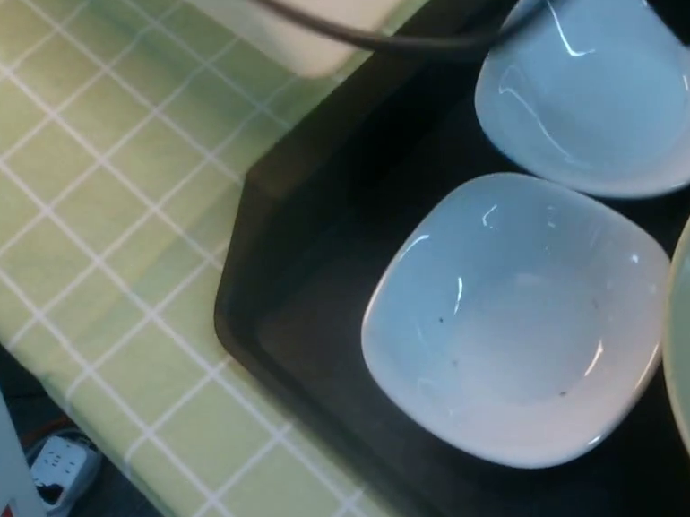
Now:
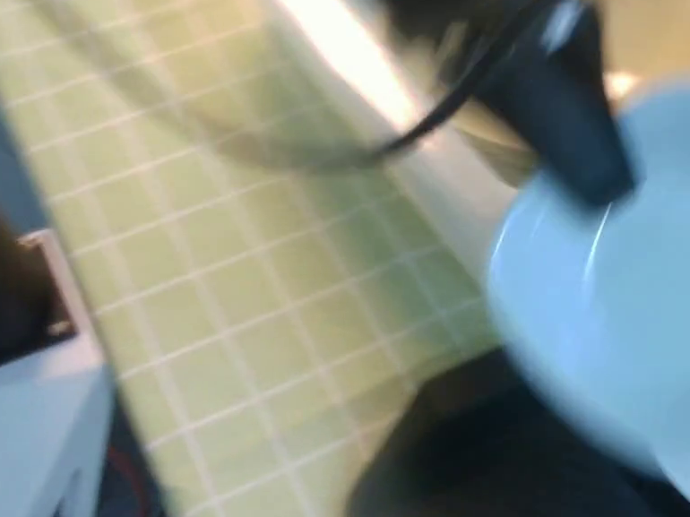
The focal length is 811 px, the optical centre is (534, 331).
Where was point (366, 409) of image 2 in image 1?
[211, 228]
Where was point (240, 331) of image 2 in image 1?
[61, 201]
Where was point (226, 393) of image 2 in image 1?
[67, 266]
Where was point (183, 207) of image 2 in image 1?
out of view
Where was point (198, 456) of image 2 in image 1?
[60, 334]
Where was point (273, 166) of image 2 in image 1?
[41, 26]
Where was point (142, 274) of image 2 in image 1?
out of view
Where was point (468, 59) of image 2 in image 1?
out of view
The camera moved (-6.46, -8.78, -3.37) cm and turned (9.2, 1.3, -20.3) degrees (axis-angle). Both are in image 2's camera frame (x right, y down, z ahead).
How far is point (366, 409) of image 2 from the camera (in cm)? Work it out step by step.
In image 1: (211, 228)
Lens distortion: small
Without the rotation = (211, 228) rotated by (-9.2, -1.3, 20.3) degrees = (229, 248)
Parallax in y = 248 - 409 = -161 px
Pixels from centre = 248 - 331 = -83 px
Depth = (focal length * move down - pixels from centre * move ahead) / parallax = (811 * (-8.78) - (-83) * (-3.37)) / (-161) = (-7120.58 - 279.71) / (-161) = -7400.29 / (-161) = 46.0 cm
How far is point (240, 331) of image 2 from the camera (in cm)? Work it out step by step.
In image 1: (61, 201)
Lens distortion: small
Without the rotation = (61, 201) rotated by (-9.2, -1.3, 20.3) degrees = (101, 173)
Parallax in y = 173 - 331 = -158 px
Pixels from centre = 173 - 331 = -158 px
Depth = (focal length * move down - pixels from centre * move ahead) / parallax = (811 * (-8.78) - (-158) * (-3.37)) / (-158) = (-7120.58 - 532.46) / (-158) = -7653.04 / (-158) = 48.4 cm
